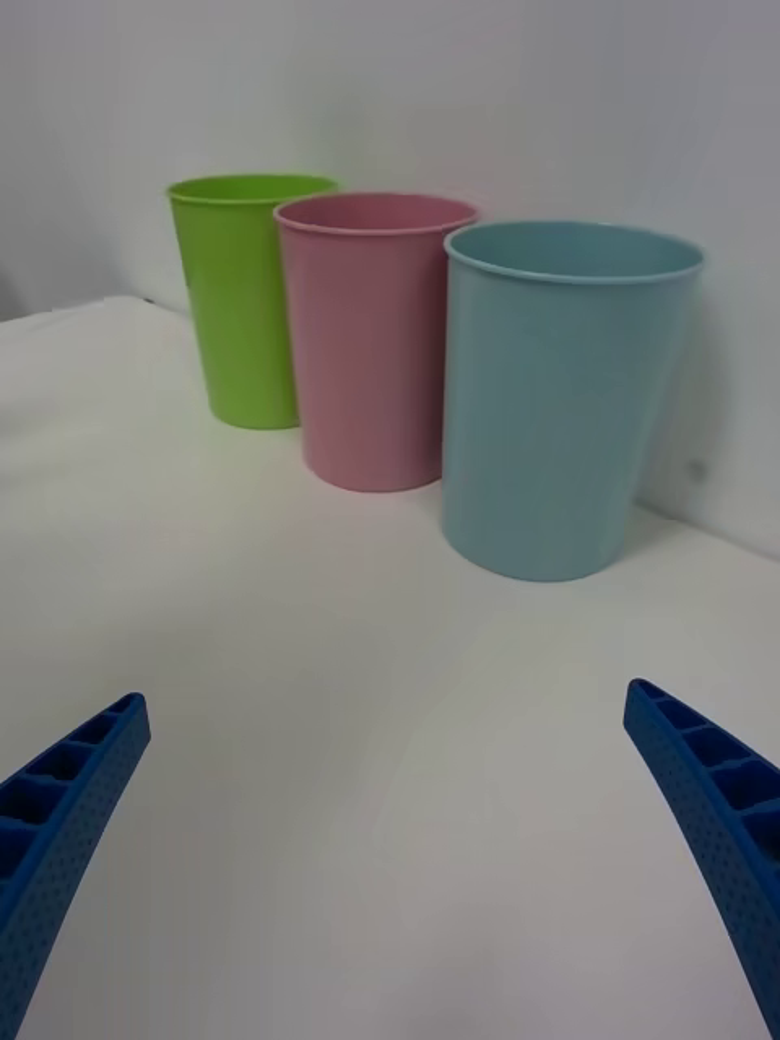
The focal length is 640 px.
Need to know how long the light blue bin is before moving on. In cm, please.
About 26.1 cm
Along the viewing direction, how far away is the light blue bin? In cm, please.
About 39.7 cm
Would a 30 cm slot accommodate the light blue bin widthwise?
Yes
